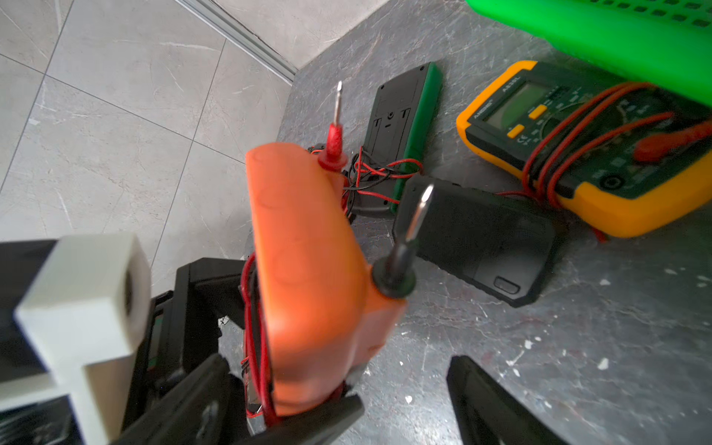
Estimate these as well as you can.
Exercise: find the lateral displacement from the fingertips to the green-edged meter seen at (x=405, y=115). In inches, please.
Maybe 2.6 in to the right.
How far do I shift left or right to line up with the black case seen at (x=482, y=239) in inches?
It's 3.8 in to the right.
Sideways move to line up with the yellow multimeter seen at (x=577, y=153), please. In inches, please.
Roughly 5.1 in to the right.
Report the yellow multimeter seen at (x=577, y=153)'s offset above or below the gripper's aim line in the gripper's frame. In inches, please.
Move 2.3 in up.
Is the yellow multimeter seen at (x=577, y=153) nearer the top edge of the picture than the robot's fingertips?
Yes.
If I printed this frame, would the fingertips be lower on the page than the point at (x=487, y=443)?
No.
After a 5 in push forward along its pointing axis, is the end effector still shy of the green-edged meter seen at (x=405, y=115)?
yes
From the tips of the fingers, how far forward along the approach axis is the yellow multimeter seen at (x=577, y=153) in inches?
Something like 3.1 in.
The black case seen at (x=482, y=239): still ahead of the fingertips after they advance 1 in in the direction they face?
yes
